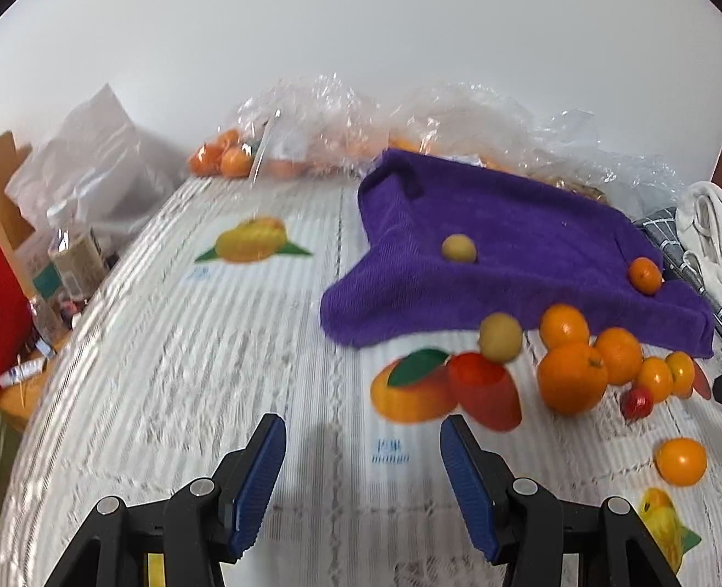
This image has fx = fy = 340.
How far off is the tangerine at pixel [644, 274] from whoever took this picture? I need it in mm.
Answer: 251 mm
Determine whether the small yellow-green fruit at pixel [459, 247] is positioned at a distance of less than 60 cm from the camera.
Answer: Yep
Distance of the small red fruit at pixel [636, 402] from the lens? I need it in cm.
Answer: 14.7 cm
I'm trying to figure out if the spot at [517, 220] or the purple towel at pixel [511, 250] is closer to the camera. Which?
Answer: The purple towel at pixel [511, 250]
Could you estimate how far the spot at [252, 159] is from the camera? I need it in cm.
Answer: 33.0 cm
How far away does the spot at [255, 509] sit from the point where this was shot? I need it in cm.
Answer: 7.0 cm
